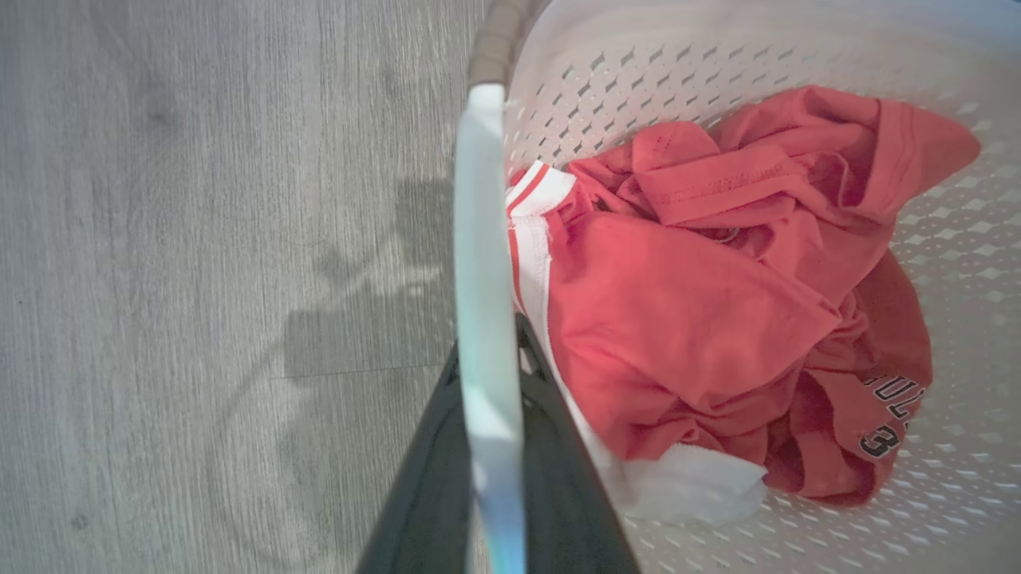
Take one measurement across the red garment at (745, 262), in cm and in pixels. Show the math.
Physical size ≈ 16.8 cm
Opposite edges: (707, 447), (781, 94)
Apparent size = √((781 - 707)² + (447 - 94)²) = 361 px
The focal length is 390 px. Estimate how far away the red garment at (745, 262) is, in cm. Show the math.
Depth = focal length · physical size / apparent size = 390 · 16.8 / 361 = 18.1 cm
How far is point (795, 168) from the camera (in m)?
0.170
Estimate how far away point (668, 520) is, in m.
0.174
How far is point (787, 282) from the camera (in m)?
0.172
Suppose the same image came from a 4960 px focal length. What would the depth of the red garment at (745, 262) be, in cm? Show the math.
Depth = focal length · physical size / apparent size = 4960 · 16.8 / 361 = 230.8 cm
